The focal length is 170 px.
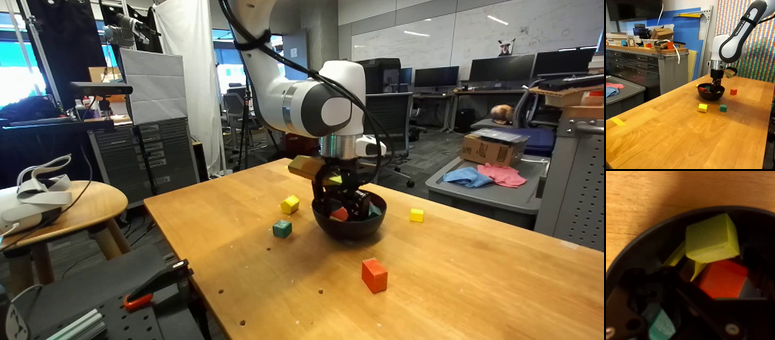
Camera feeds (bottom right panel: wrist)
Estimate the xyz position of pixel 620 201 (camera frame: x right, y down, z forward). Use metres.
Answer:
(-0.060, -0.046, 0.148)

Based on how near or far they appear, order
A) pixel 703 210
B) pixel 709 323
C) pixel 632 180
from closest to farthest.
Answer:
pixel 709 323, pixel 703 210, pixel 632 180

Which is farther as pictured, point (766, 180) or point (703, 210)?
point (766, 180)

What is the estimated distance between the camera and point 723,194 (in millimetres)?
153

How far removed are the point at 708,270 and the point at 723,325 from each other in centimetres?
8.3

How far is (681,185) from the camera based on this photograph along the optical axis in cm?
14.7

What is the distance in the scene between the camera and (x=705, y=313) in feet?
0.25

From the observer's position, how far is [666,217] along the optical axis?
0.510ft

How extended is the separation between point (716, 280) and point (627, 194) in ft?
0.35

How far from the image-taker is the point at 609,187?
0.14m

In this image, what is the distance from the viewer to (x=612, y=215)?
15.1cm

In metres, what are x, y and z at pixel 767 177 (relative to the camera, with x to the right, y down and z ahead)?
(0.067, -0.067, 0.152)

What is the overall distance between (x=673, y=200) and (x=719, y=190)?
41 millimetres

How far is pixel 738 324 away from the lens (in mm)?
70

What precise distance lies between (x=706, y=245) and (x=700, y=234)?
0.01m

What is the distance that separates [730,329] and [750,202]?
124mm

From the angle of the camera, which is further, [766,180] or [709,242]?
[766,180]

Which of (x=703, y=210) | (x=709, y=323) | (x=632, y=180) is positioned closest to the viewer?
(x=709, y=323)

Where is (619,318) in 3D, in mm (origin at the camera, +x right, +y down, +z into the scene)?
(-33, 29, 78)

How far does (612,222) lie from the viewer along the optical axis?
0.502 feet

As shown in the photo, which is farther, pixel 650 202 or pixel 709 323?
pixel 650 202

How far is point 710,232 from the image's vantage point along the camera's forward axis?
0.12m
